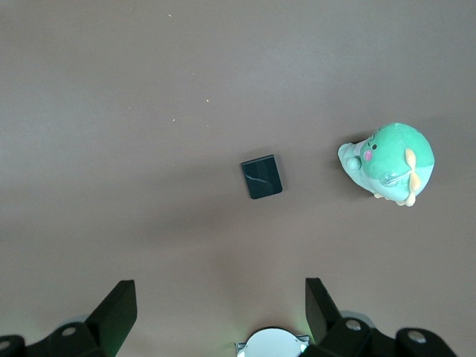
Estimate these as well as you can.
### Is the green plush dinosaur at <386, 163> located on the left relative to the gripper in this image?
no

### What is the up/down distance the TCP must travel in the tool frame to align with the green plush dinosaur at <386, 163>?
5.3 cm up

